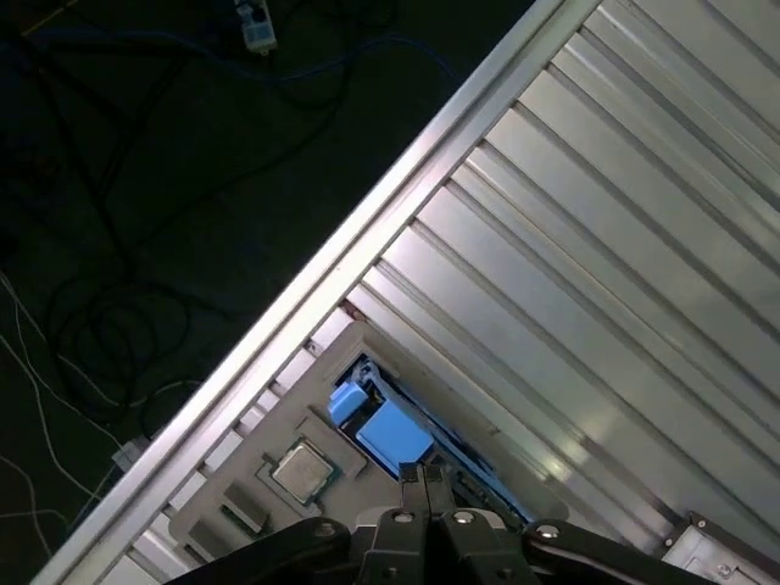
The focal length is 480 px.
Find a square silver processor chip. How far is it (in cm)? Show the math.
Location: (301, 472)
Opposite edges: (284, 455), (321, 489)
Apparent size = √((321 − 284)² + (489 − 455)²) = 50 px
True size ≈ 3.5 cm
Depth = focal length × true size ÷ apparent size = 480 × 3.5 ÷ 50 = 33.6 cm
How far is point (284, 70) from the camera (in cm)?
119.6
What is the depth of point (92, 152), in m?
1.17
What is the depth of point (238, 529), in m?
0.32
